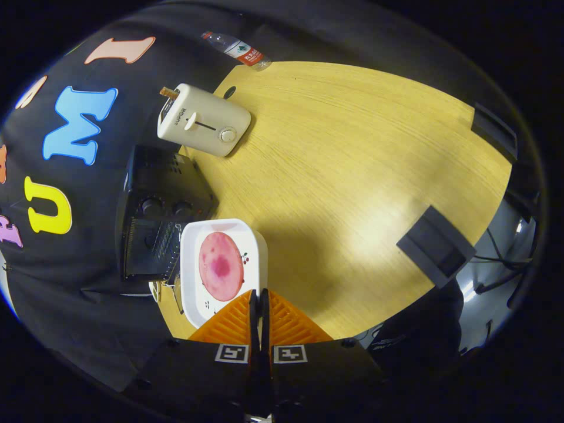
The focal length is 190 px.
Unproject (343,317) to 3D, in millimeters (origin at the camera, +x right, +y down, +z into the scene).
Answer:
(78, 145, 185)

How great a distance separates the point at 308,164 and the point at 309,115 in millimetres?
115

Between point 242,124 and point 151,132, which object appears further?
point 151,132

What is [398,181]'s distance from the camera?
0.19m

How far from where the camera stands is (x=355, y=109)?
9.41 inches

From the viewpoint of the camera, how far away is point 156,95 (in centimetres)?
43.5

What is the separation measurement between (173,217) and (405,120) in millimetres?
429

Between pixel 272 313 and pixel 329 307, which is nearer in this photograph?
pixel 272 313

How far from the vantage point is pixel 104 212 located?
53.4cm

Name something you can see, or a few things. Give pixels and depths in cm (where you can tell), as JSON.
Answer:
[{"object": "wooden bench", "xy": [354, 176], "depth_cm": 22.9}, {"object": "white tray", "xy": [222, 270]}]

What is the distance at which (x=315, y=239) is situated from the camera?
0.797ft

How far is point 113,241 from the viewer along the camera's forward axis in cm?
61.9

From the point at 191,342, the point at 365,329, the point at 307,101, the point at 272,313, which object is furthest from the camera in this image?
the point at 307,101

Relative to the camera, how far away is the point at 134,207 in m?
0.26

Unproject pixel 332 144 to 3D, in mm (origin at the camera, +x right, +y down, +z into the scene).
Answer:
(77, -114, 262)

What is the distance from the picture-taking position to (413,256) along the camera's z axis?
0.524 ft

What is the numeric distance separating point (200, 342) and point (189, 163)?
517 mm

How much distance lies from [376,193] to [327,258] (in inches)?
4.29
